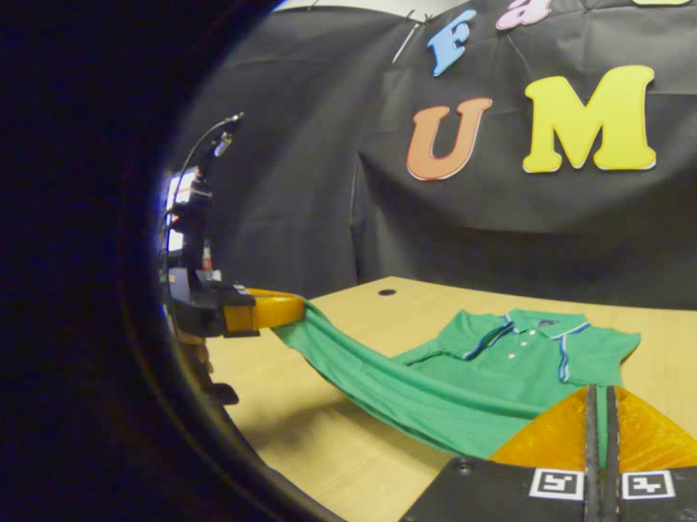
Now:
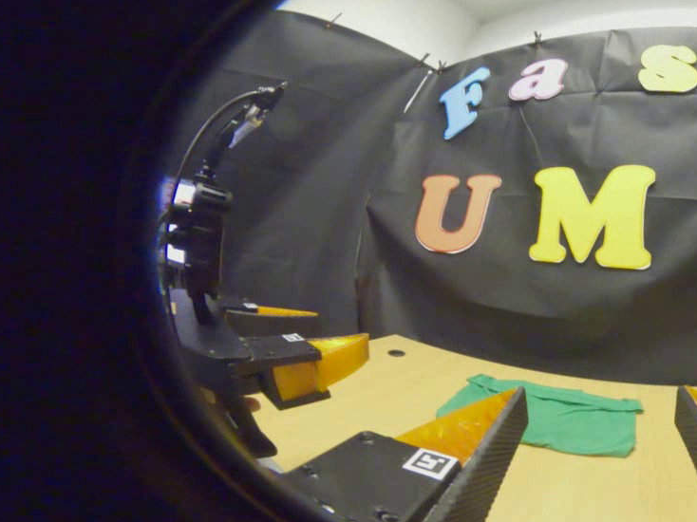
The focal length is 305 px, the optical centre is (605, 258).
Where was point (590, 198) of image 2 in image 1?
[584, 101]
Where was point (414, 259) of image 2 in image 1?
[407, 193]
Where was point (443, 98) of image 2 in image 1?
[431, 42]
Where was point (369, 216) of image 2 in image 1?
[361, 160]
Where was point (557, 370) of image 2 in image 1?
[560, 297]
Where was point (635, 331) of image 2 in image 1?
[645, 245]
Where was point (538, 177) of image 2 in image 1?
[529, 90]
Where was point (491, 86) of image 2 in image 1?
[478, 24]
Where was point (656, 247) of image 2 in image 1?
[661, 144]
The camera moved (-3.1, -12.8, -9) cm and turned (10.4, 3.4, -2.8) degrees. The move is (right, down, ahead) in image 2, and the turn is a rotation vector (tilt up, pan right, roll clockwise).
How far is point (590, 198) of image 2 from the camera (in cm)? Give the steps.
In image 1: (584, 101)
Lens distortion: too large to triangulate
Estimated depth ≈ 83.8 cm
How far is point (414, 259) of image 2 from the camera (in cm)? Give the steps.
In image 1: (407, 193)
Lens distortion: too large to triangulate
Estimated depth ≈ 90.0 cm
